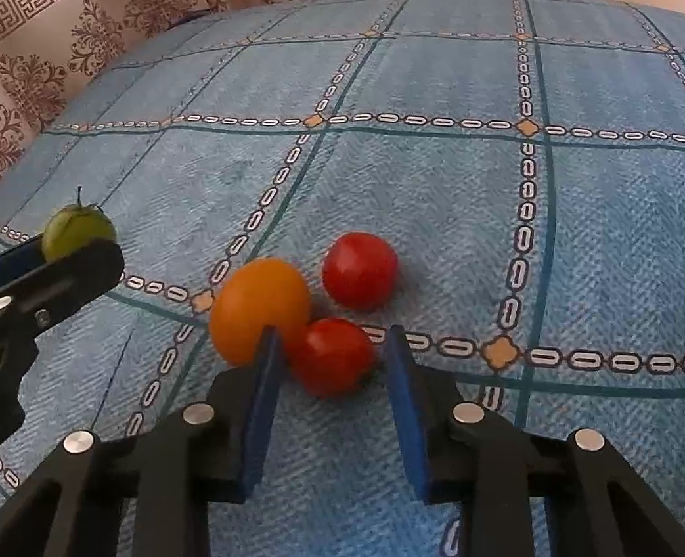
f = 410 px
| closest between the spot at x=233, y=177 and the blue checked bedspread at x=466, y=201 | the blue checked bedspread at x=466, y=201 |
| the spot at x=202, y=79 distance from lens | 0.303 meters |
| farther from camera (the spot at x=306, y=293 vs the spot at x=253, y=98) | the spot at x=253, y=98 |
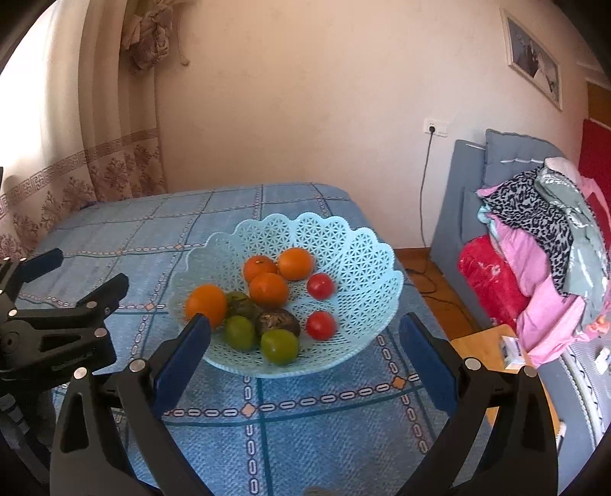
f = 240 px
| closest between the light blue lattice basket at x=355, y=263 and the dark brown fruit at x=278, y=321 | the dark brown fruit |
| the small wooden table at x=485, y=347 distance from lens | 0.585 meters |
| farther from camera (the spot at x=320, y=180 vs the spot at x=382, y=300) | the spot at x=320, y=180 |
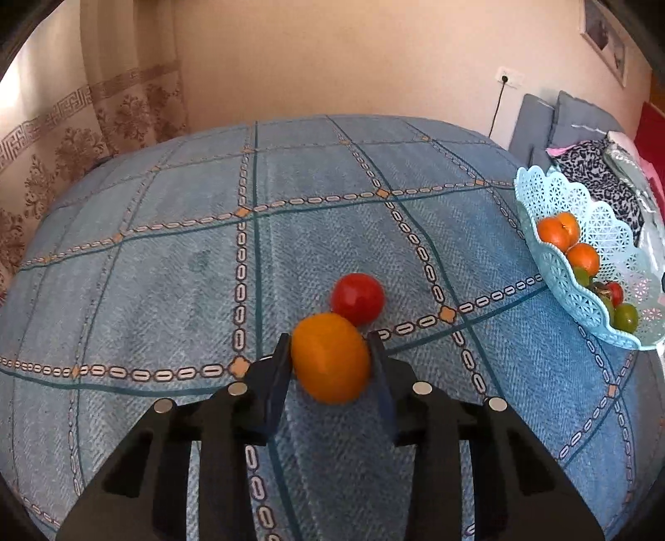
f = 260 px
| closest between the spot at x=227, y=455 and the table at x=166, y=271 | the spot at x=227, y=455 |
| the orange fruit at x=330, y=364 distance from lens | 0.100 meters |
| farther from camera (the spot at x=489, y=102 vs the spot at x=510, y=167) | the spot at x=489, y=102 |
